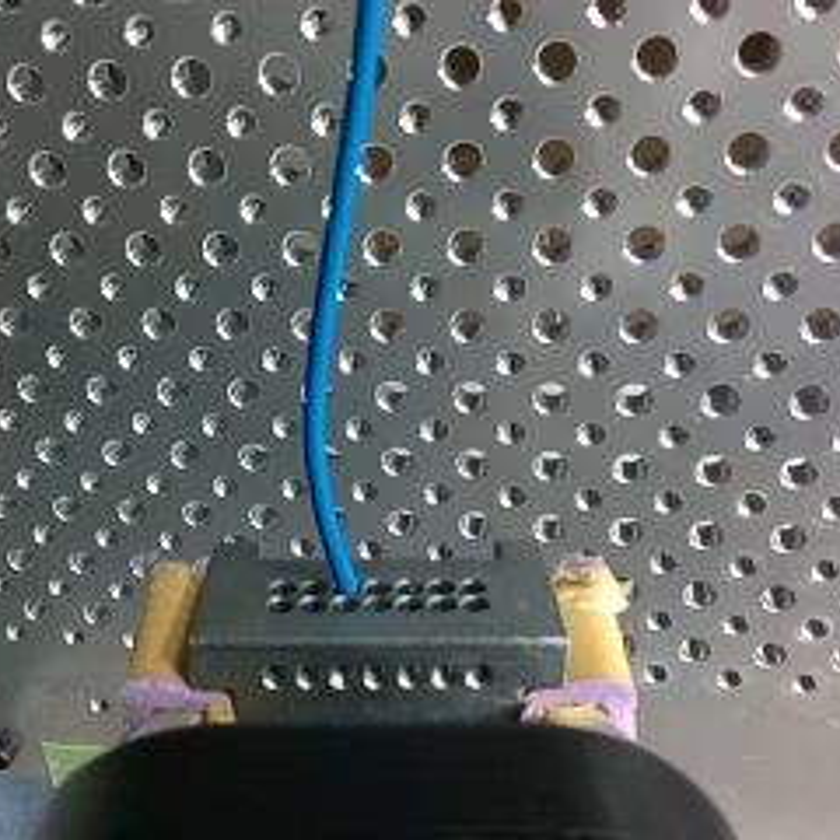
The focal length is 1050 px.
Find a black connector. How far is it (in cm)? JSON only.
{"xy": [376, 631], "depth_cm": 10.8}
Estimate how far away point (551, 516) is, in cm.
28.1
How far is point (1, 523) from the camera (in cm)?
31.3
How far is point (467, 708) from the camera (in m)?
0.11
